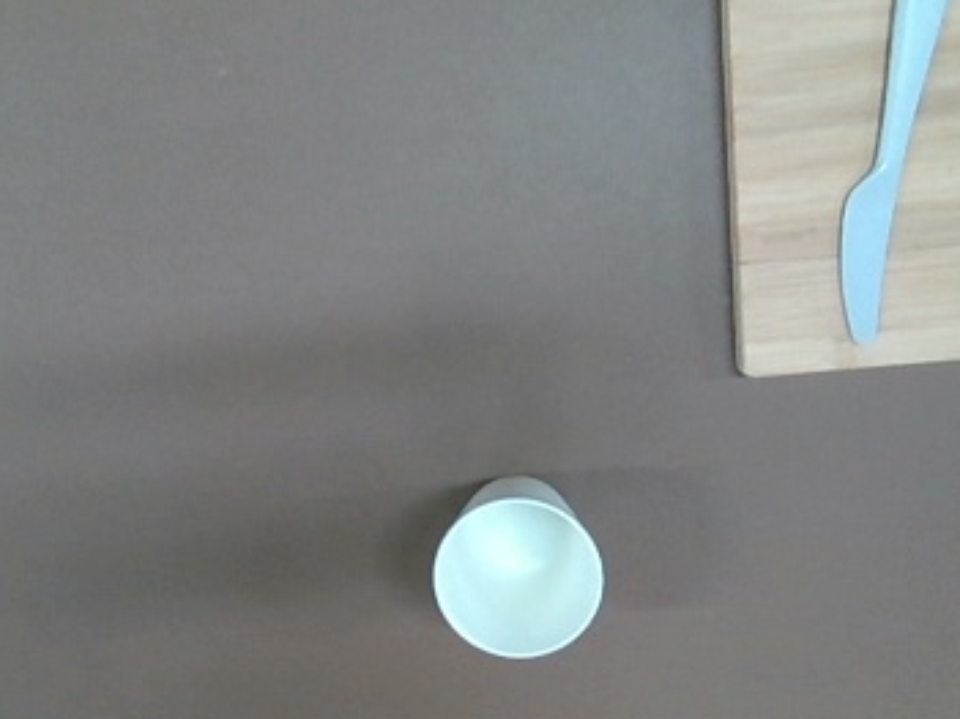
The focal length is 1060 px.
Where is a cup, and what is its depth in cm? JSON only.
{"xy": [515, 567], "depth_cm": 53.8}
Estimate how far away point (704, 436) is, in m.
0.54
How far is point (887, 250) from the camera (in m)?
0.50
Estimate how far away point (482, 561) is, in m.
0.54
